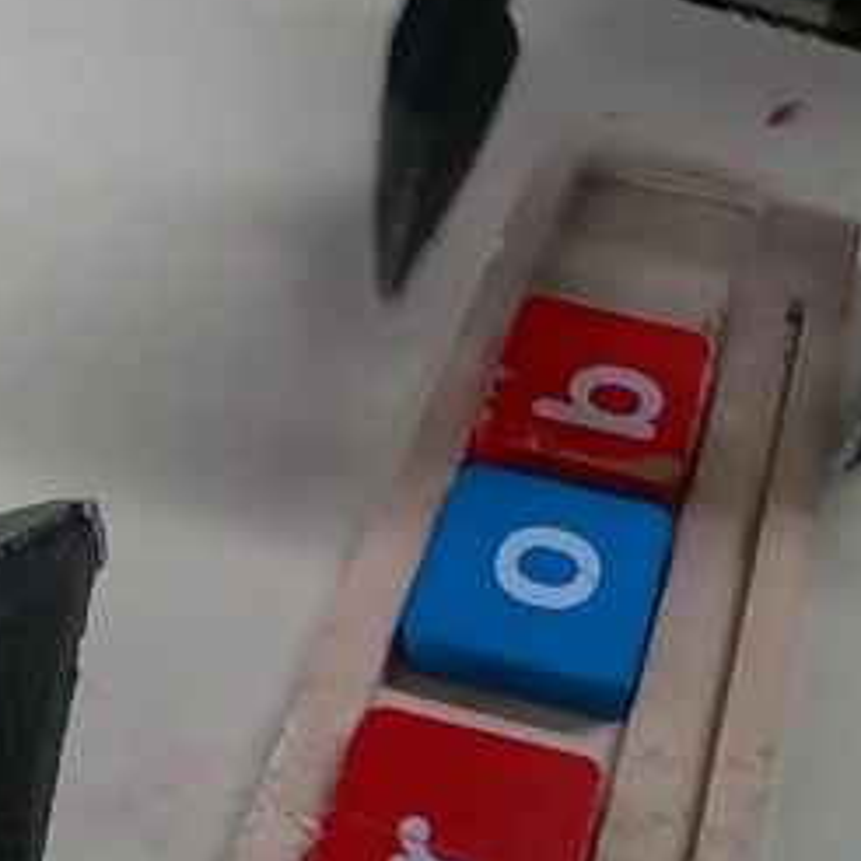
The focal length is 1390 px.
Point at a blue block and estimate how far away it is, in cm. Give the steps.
Location: (544, 572)
Endpoints: (421, 560), (652, 618)
Size in the image = sqrt((652 - 421)^2 + (618 - 560)^2) = 238 px
True size ≈ 3.2 cm
Distance from the camera = focal length * true size / size in the image = 1390 * 3.2 / 238 = 18.7 cm
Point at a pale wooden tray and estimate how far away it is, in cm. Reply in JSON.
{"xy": [663, 239], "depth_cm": 24.3}
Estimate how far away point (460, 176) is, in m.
0.225
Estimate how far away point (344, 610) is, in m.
0.189
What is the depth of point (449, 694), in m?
0.181
